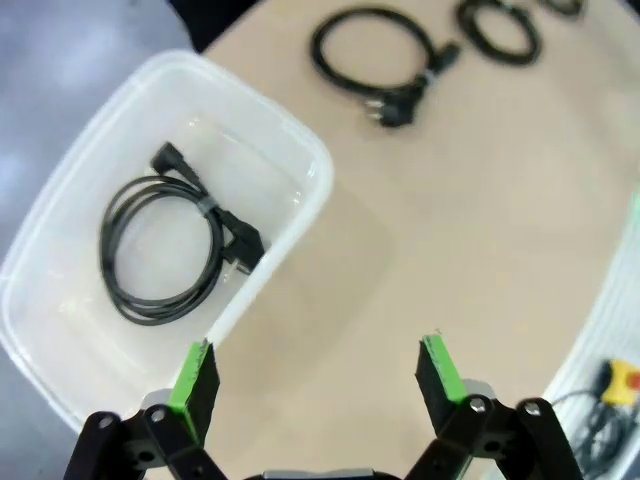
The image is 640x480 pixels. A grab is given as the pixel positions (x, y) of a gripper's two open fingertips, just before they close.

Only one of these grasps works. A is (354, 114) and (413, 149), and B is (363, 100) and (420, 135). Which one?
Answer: B

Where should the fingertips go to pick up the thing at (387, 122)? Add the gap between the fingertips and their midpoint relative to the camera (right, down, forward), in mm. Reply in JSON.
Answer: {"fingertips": [[362, 93], [434, 115]], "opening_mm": 86, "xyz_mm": [90, -162, 385]}

